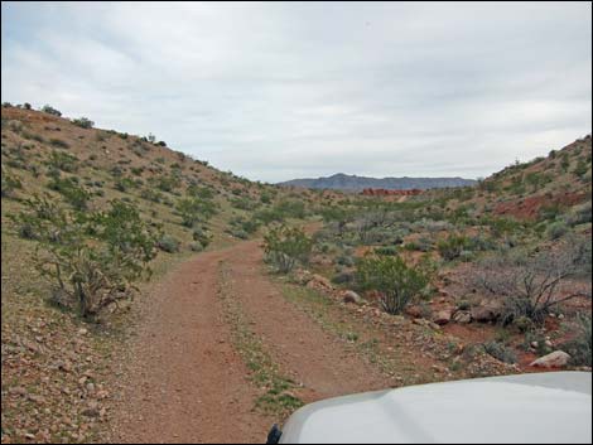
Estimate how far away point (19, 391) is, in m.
5.89
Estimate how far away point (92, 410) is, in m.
5.76
